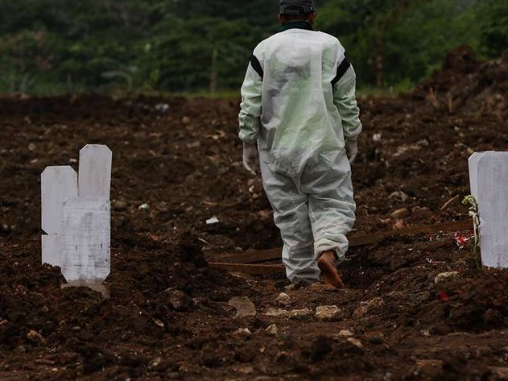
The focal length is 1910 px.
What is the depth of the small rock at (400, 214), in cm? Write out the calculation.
Endpoints: (389, 216), (408, 210)
True size ≈ 14.6 cm
Apparent size = √((408 − 389)² + (216 − 210)²) = 20 px
Distance from the camera = focal length × true size / apparent size = 1910 × 14.6 / 20 = 1394.3 cm
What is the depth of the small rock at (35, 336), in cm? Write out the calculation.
Endpoints: (27, 332), (45, 341)
True size ≈ 8.4 cm
Apparent size = √((45 − 27)² + (341 − 332)²) = 20 px
Distance from the camera = focal length × true size / apparent size = 1910 × 8.4 / 20 = 802.2 cm
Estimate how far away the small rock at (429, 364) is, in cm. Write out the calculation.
Endpoints: (415, 363), (443, 362)
True size ≈ 9.6 cm
Apparent size = √((443 − 415)² + (363 − 362)²) = 28 px
Distance from the camera = focal length × true size / apparent size = 1910 × 9.6 / 28 = 654.9 cm
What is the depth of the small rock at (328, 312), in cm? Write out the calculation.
Endpoints: (314, 312), (341, 312)
True size ≈ 13.0 cm
Apparent size = 341 − 314 = 27 px
Distance from the camera = focal length × true size / apparent size = 1910 × 13.0 / 27 = 919.6 cm
